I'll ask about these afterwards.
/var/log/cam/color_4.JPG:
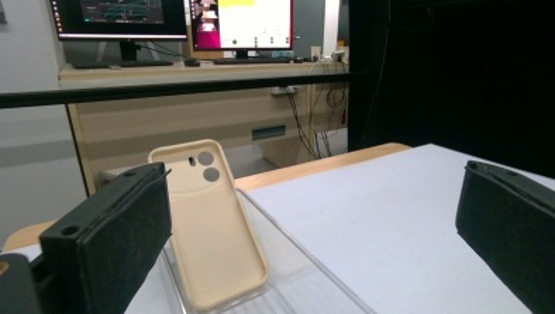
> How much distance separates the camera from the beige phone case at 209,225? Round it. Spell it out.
twelve inches
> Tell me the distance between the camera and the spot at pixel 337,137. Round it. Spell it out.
seventy-nine inches
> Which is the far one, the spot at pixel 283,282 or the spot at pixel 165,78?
the spot at pixel 165,78
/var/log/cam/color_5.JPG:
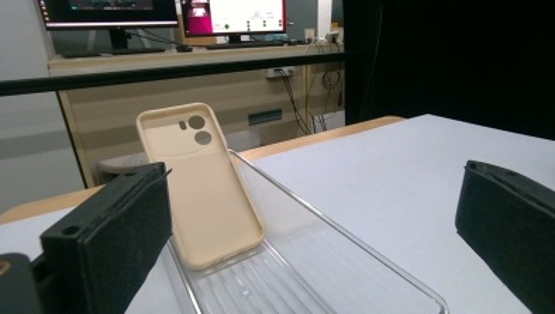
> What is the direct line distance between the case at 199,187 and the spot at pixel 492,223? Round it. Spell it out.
ten inches
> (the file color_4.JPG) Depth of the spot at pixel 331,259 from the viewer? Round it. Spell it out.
thirteen inches
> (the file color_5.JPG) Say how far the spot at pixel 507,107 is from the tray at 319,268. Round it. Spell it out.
fifty inches
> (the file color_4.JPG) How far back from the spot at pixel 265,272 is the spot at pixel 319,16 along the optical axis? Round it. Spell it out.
one hundred seventy-six inches
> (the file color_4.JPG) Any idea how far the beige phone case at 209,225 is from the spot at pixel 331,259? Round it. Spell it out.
six inches
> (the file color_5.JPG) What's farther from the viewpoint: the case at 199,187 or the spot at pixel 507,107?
the spot at pixel 507,107
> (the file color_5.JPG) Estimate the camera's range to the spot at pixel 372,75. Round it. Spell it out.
fifty-nine inches
